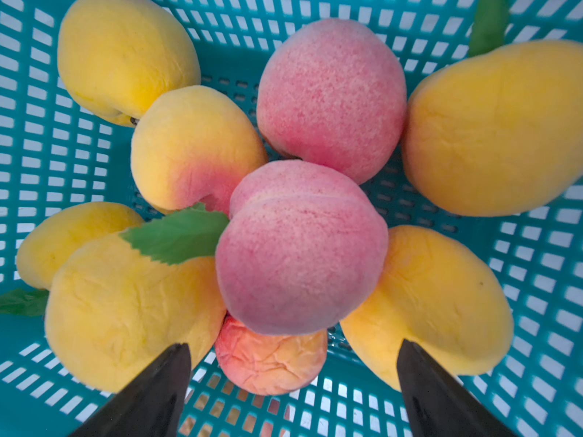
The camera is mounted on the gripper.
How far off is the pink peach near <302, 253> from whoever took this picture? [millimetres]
around 84mm

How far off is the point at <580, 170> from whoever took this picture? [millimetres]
around 93mm

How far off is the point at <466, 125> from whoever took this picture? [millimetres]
around 98mm

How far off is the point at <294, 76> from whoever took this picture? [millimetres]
around 111mm

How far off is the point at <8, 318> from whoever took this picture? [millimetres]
around 167mm

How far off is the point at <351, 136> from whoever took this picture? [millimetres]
around 110mm

